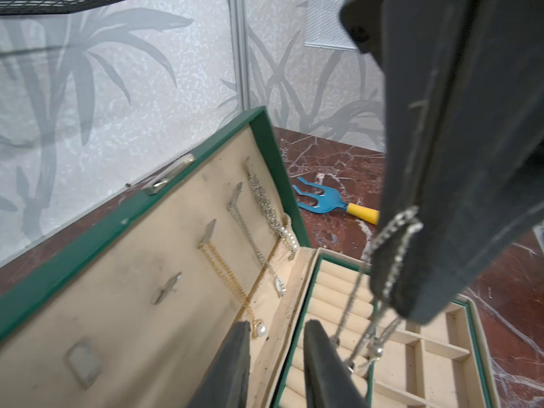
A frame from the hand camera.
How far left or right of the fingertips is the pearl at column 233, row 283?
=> For the pearl at column 233, row 283: 0.035m left.
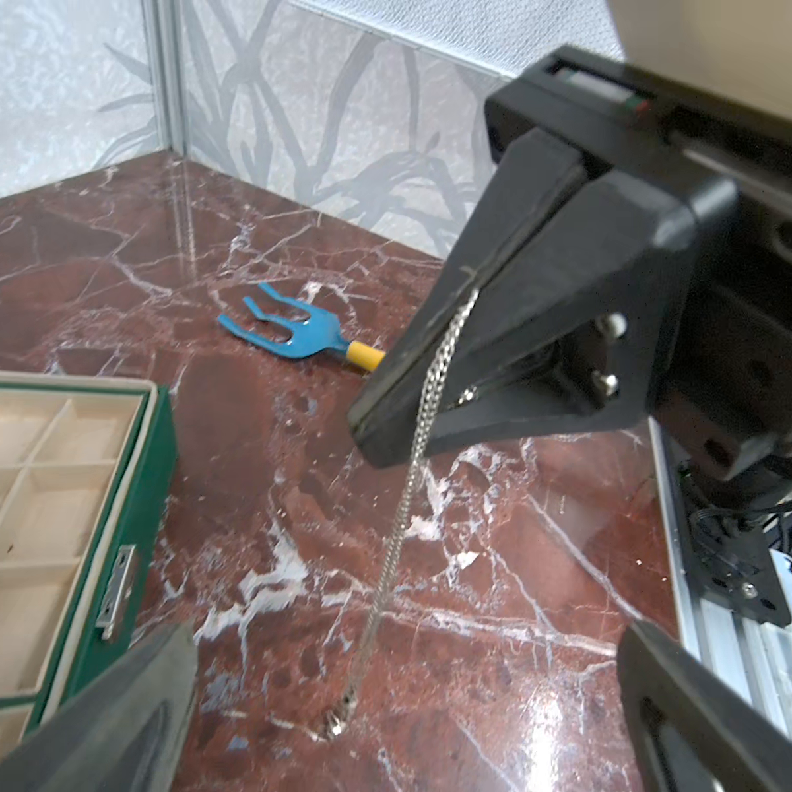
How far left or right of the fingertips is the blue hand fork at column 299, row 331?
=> For the blue hand fork at column 299, row 331: 0.094m left.
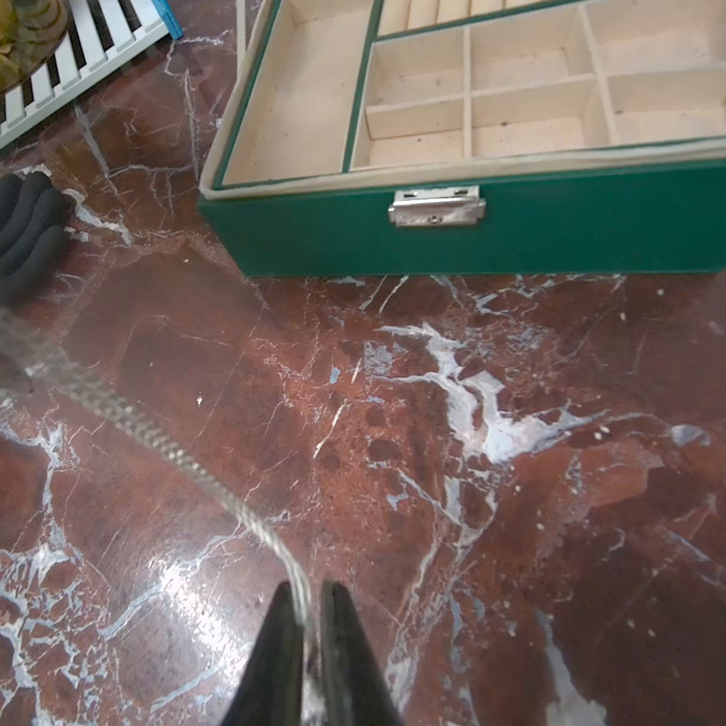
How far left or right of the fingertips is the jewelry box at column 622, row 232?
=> For the jewelry box at column 622, row 232: 0.126m right.
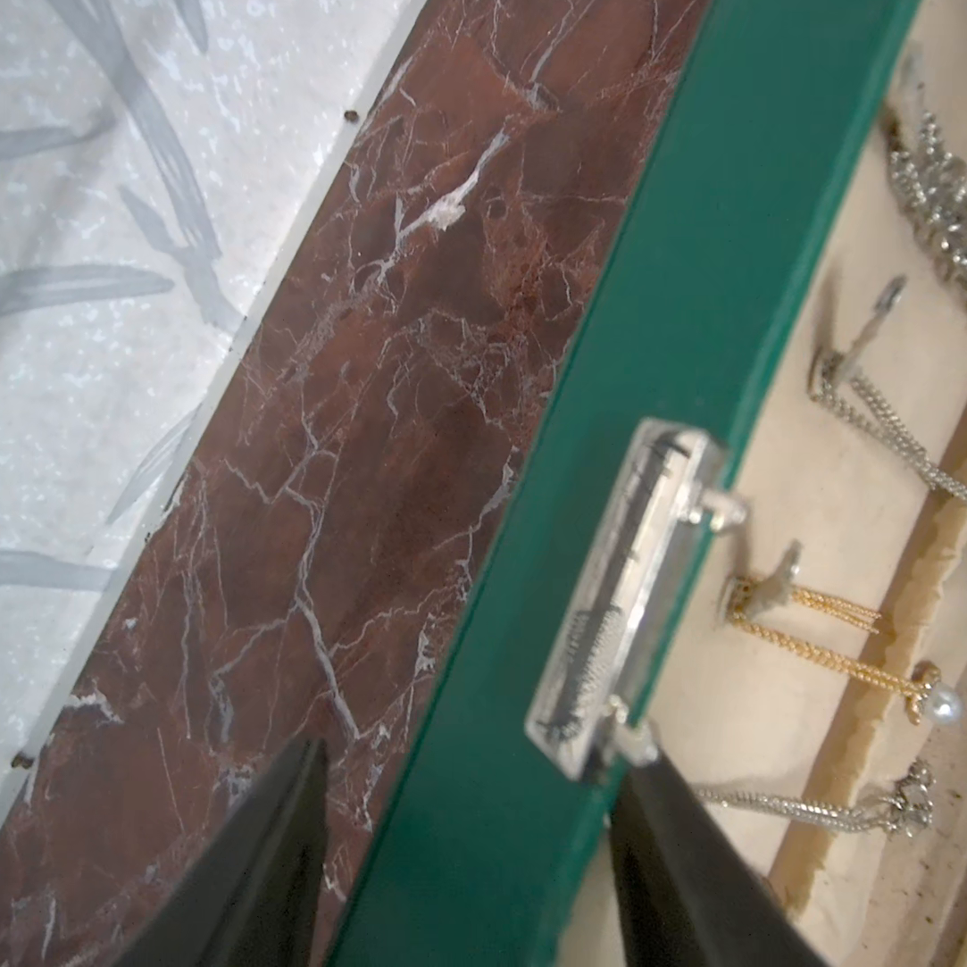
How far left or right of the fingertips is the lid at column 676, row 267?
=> For the lid at column 676, row 267: 0.024m right.
